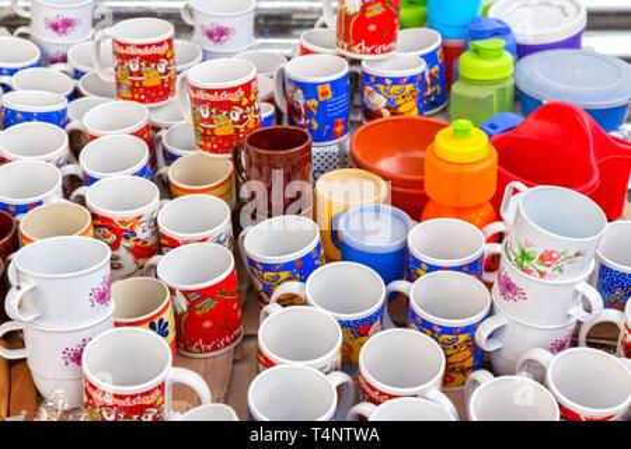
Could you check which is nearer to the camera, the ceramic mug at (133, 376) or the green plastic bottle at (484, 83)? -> the ceramic mug
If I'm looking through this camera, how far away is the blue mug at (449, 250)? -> approx. 151 cm
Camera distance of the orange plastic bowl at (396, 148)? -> approx. 171 cm
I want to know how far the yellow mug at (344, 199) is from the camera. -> approx. 153 cm
